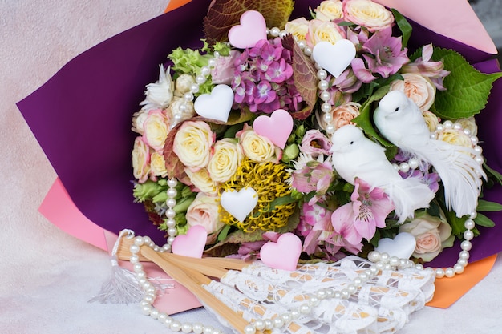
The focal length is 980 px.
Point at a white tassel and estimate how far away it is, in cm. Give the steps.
Position in the image: (119, 282)
Edge pixels: (118, 303), (123, 230)
Size in pixels = √((123 − 118)² + (303 − 230)²) = 73 px
True size ≈ 7.1 cm
Depth = focal length × true size / size in pixels = 980 × 7.1 / 73 = 95.3 cm
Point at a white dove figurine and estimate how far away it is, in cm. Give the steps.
Position in the image: (431, 150)
Edge pixels: (382, 98), (477, 203)
Size in pixels = √((477 − 382)² + (203 − 98)²) = 142 px
True size ≈ 13.2 cm
Depth = focal length × true size / size in pixels = 980 × 13.2 / 142 = 91.1 cm
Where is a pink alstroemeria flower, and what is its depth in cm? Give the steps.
Position in the image: (362, 213)
Edge pixels: (342, 237), (382, 190)
Size in pixels = √((382 − 342)² + (237 − 190)²) = 62 px
True size ≈ 5.7 cm
Depth = focal length × true size / size in pixels = 980 × 5.7 / 62 = 90.1 cm
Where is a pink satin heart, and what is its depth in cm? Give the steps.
Position in the image: (282, 252)
Edge pixels: (261, 260), (301, 244)
Size in pixels = √((301 − 261)² + (260 − 244)²) = 43 px
True size ≈ 4.1 cm
Depth = focal length × true size / size in pixels = 980 × 4.1 / 43 = 93.4 cm
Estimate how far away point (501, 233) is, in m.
0.975
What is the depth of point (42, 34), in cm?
109.2
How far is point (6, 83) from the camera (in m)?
1.087
